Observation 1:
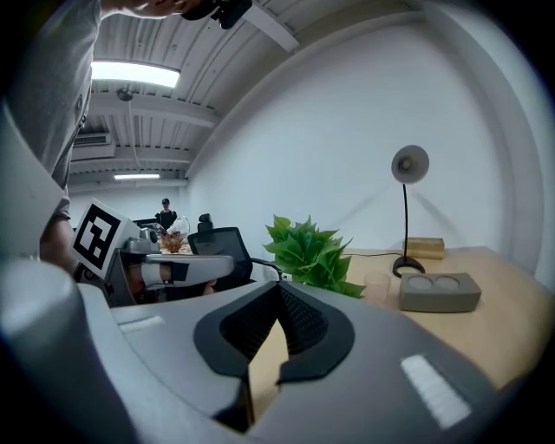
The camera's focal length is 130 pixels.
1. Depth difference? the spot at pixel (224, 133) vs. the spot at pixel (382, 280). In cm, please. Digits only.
145.5
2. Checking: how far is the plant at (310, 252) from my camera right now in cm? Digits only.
26.4
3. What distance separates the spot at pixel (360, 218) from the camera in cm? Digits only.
74.6
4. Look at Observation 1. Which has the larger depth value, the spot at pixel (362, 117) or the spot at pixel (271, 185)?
spot at pixel (271, 185)
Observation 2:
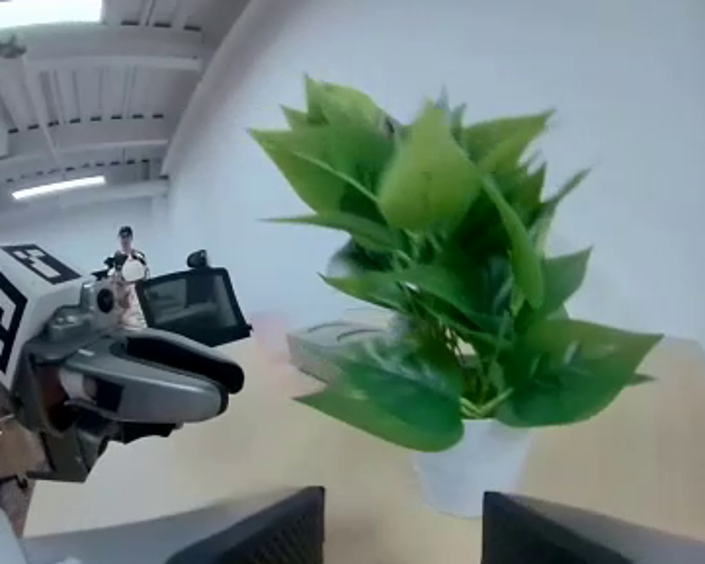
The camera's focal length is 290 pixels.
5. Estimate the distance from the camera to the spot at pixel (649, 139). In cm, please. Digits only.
42.3
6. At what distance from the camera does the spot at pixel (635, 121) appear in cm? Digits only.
43.9
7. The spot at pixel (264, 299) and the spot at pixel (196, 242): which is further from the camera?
spot at pixel (196, 242)
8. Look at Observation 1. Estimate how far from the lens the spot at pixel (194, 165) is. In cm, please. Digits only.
279.6
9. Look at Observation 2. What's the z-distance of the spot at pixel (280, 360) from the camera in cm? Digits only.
55.3
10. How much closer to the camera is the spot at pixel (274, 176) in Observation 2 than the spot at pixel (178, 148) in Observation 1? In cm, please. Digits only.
91.3
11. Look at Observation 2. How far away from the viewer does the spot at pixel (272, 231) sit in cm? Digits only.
171.4
